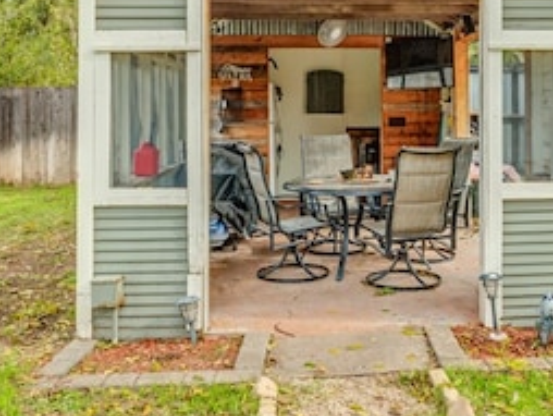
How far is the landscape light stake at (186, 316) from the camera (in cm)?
421.9
